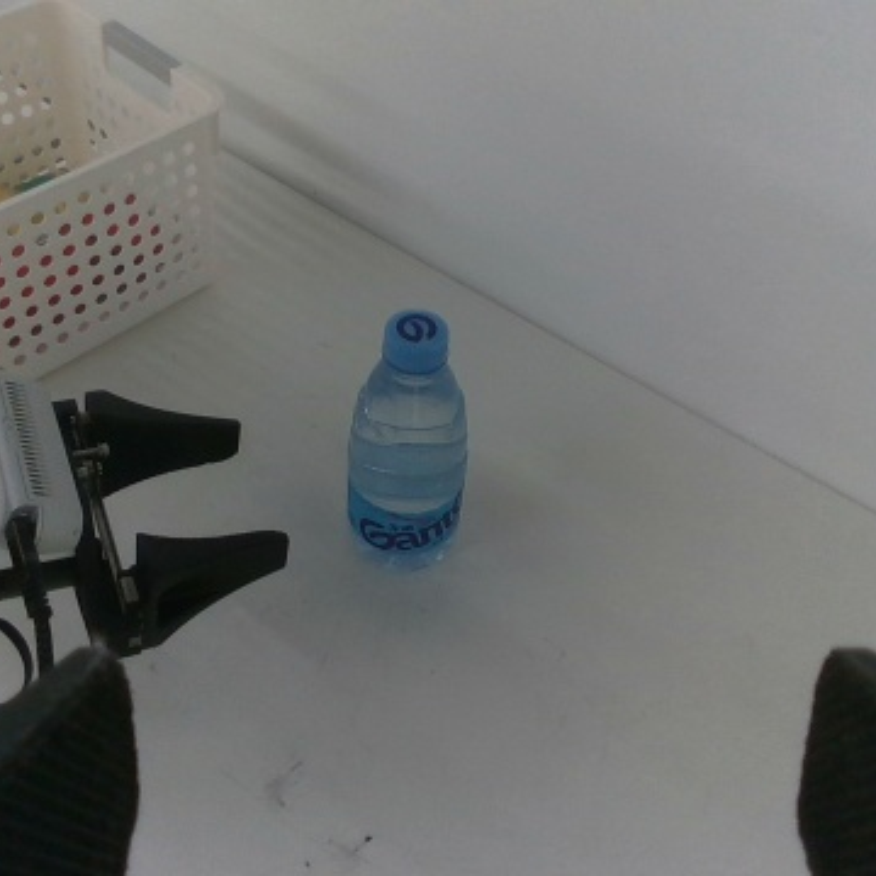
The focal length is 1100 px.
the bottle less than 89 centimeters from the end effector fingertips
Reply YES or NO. YES
